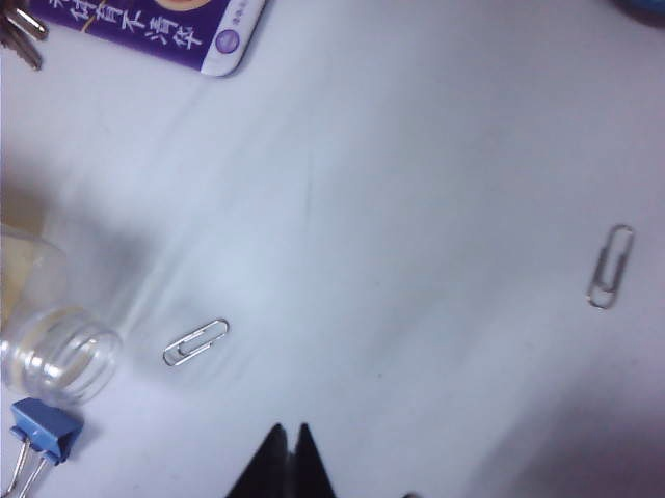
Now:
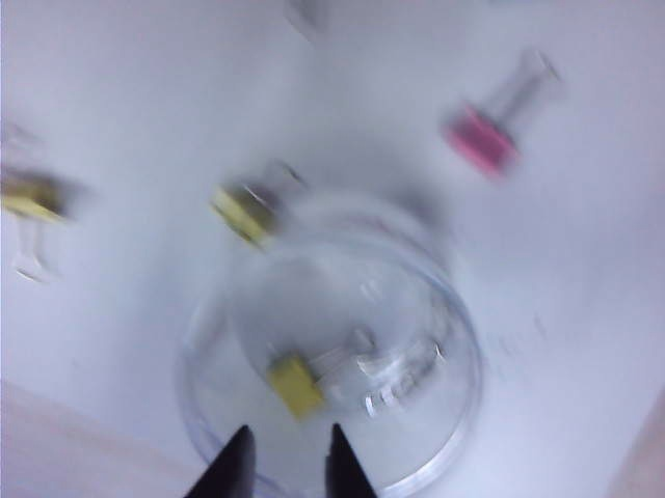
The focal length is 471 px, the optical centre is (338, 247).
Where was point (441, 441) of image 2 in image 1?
out of view
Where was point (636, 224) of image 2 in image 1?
out of view
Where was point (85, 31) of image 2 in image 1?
[325, 238]
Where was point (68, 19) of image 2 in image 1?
[310, 220]
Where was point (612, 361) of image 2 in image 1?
out of view
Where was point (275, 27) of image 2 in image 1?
[557, 295]
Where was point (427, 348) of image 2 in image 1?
out of view
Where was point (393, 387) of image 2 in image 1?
out of view
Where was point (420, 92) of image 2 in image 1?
out of view
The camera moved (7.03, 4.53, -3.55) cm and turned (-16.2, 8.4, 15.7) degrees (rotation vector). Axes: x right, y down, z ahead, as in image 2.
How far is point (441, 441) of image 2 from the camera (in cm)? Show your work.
In image 1: out of view, so can't triangulate
Estimated depth ≈ 22.4 cm
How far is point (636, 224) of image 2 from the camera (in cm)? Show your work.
In image 1: out of view, so can't triangulate
Estimated depth ≈ 19.8 cm
